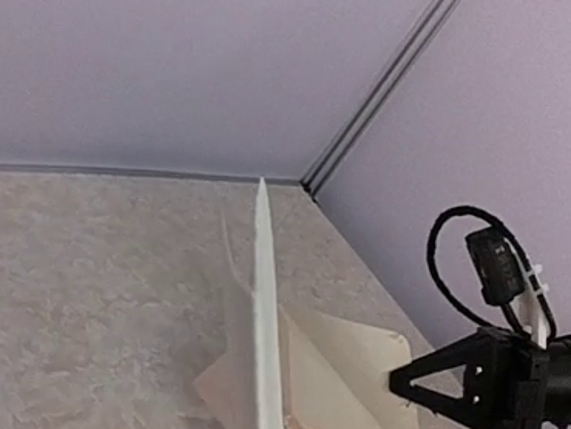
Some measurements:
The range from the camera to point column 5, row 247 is 0.50m.
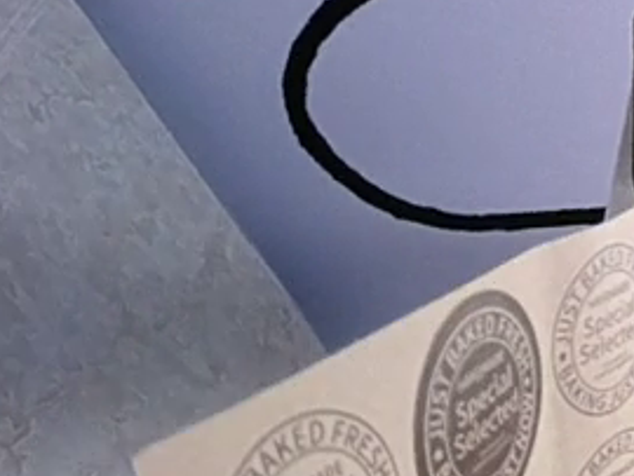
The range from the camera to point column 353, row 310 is 0.85m.
